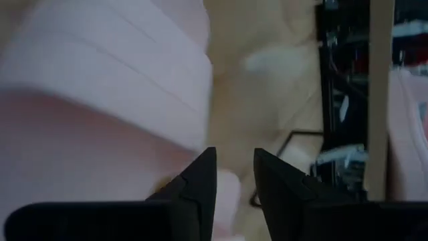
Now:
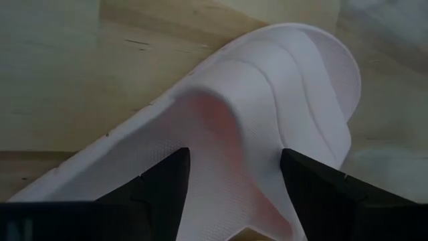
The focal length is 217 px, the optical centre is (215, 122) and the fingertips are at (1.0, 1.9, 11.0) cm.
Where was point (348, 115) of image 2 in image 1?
[203, 44]
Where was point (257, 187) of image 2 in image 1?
[145, 133]
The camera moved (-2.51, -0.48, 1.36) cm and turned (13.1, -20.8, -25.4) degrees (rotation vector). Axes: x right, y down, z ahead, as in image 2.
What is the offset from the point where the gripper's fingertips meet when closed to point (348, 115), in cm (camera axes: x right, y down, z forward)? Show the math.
Same point in image 1: (203, 44)
Lens distortion: small
With the camera's turn undone = (203, 44) rotated by (-13.1, 20.8, 25.4) degrees = (305, 112)
Shift in x = 305 - 348 = -43 px
Pixels from centre = 305 - 215 = 90 px
Depth = (focal length · move right - pixels from centre · move ahead) / shift = (217 · (-2.51) - 90 · 1.36) / (-43) = (-544.67 - 122.4) / (-43) = -667.07 / (-43) = 15.5 cm
Right of the camera = (x - centre x) · depth / focal length = (348 - 215) · 15.5 / 217 = 9.5 cm
Down from the camera = (y - centre y) · depth / focal length = (115 - 122) · 15.5 / 217 = -0.5 cm
From the fingertips = (right, down, depth) - fingertips = (9.5, -0.5, 15.5) - (1.0, 1.9, 11.0) = (8.5, -2.4, 4.5) cm
Between the fingers? no
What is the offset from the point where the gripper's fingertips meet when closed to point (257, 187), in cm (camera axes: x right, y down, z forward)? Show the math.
Same point in image 1: (145, 133)
Lens distortion: small
With the camera's turn undone = (145, 133) rotated by (-13.1, 20.8, 25.4) degrees = (214, 167)
Shift in x = 214 - 257 = -43 px
Pixels from centre = 214 - 215 = -1 px
Depth = (focal length · move right - pixels from centre · move ahead) / shift = (217 · (-2.51) - (-1) · 1.36) / (-43) = (-544.67 - (-1.36)) / (-43) = -543.31 / (-43) = 12.6 cm
Right of the camera = (x - centre x) · depth / focal length = (257 - 215) · 12.6 / 217 = 2.4 cm
Down from the camera = (y - centre y) · depth / focal length = (187 - 122) · 12.6 / 217 = 3.8 cm
From the fingertips = (right, down, depth) - fingertips = (2.4, 3.8, 12.6) - (1.0, 1.9, 11.0) = (1.4, 1.9, 1.6) cm
Between the fingers? no
